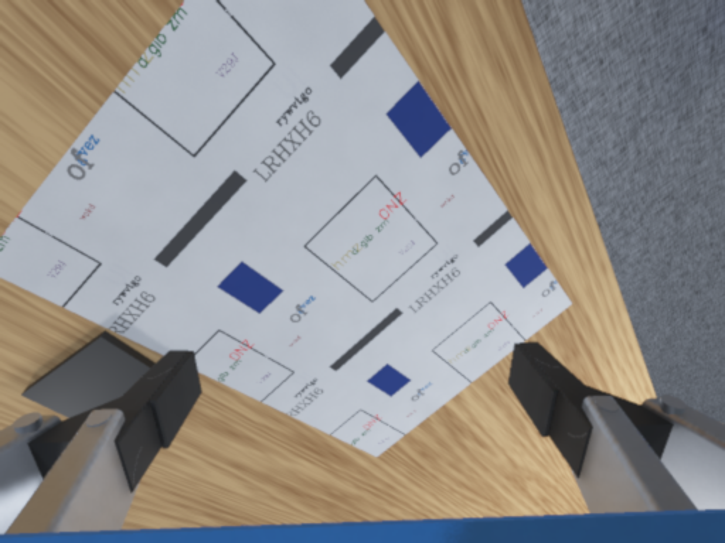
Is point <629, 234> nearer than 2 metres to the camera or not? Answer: yes
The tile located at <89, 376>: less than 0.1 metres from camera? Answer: no
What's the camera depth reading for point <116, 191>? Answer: The camera sees point <116, 191> at a depth of 0.166 metres.
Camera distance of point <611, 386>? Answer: Point <611, 386> has a depth from the camera of 0.352 metres.
